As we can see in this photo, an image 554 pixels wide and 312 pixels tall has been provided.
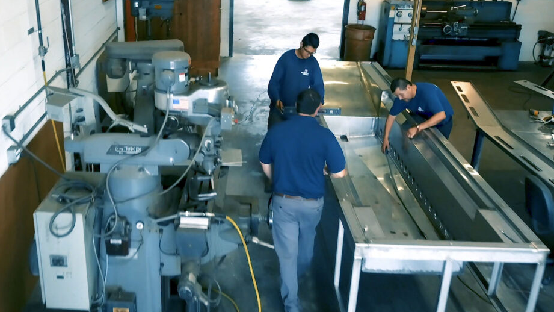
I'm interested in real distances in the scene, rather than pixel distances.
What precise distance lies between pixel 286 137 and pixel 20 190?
1.43 metres

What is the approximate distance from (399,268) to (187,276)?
40.1 inches

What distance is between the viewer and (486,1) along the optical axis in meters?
8.53

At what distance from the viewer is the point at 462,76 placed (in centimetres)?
821

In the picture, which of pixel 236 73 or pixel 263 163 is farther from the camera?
pixel 236 73

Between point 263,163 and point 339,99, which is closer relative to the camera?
point 263,163

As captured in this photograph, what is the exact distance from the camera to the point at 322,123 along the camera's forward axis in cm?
398

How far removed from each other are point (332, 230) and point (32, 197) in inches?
71.0

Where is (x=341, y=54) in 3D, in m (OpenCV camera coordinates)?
(1.06, -1.65, 8.99)

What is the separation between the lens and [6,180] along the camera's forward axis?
2718mm

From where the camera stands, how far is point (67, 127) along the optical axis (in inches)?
149

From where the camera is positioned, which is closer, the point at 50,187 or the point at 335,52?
the point at 50,187

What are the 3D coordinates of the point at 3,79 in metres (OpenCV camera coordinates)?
(-1.32, -0.37, 2.66)

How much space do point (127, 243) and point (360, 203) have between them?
1212mm

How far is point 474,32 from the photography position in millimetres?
8215

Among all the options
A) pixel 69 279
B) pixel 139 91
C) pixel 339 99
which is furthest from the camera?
pixel 339 99

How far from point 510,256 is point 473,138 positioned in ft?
12.1

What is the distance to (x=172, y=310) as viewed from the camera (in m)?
3.09

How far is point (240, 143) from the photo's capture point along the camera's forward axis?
5517 mm

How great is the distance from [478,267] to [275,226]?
1.32m

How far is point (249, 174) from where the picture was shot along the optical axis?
15.8 feet

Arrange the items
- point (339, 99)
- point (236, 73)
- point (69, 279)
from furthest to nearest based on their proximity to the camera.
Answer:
point (236, 73), point (339, 99), point (69, 279)

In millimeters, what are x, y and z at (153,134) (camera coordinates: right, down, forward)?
(-610, -108, 2715)
